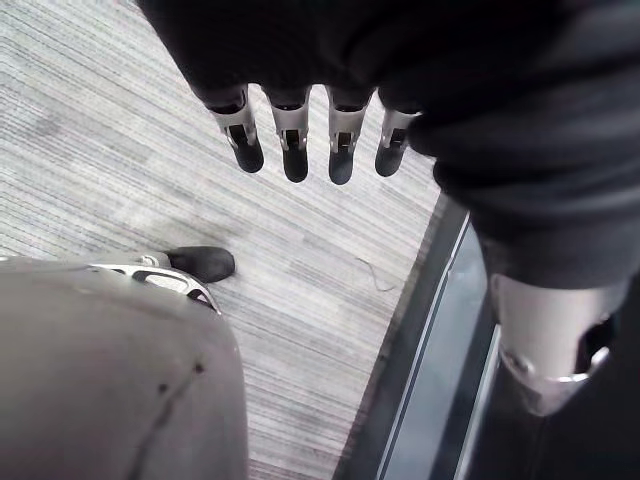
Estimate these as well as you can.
Checking the point at 202,92 against the point at 116,136, the farther from the camera turns out to be the point at 116,136.
The point at 443,154 has a depth from the camera of 6.6 cm.
The distance from the camera to the point at 171,17 is 6.5 cm.
The point at 308,407 appears at a camera distance of 59.1 cm.
